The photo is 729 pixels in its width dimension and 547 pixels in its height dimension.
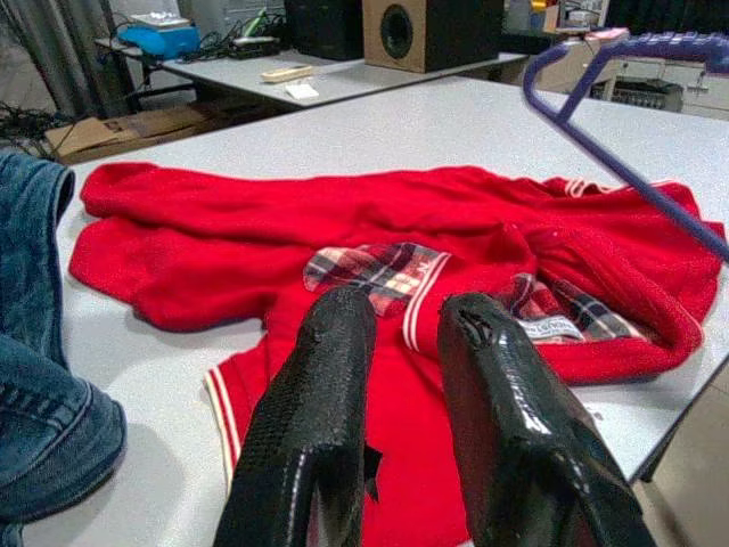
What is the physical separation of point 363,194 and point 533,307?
0.21m

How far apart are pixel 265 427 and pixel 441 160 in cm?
55.1

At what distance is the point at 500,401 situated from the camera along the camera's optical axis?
63mm

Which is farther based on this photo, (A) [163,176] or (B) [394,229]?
(A) [163,176]

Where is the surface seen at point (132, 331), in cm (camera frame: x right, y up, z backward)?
(-16.2, -3.8, -32.2)

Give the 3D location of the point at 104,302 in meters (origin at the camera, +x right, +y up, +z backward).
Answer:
(-0.198, -0.019, -0.351)

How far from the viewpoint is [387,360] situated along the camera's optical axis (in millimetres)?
281

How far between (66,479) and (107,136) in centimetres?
123.7

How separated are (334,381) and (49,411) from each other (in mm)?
189

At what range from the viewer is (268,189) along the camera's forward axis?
1.619 feet

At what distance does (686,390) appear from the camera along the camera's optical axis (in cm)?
25.9

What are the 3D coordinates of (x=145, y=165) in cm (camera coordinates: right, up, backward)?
(-24.3, 12.2, -51.0)

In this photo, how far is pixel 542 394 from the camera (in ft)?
0.21

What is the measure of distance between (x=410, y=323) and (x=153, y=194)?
1.040 feet

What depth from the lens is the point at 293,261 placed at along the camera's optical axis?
0.36m

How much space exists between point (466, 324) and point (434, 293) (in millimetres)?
240

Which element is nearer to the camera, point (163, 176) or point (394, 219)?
point (394, 219)

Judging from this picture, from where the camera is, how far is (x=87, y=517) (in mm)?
215

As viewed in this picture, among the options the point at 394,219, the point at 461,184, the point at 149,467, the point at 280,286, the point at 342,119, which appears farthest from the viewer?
the point at 342,119

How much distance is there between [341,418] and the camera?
6.1 cm

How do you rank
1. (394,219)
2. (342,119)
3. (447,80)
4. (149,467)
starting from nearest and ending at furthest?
(149,467)
(394,219)
(342,119)
(447,80)

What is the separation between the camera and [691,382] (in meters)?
0.26

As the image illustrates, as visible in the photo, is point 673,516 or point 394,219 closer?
point 394,219
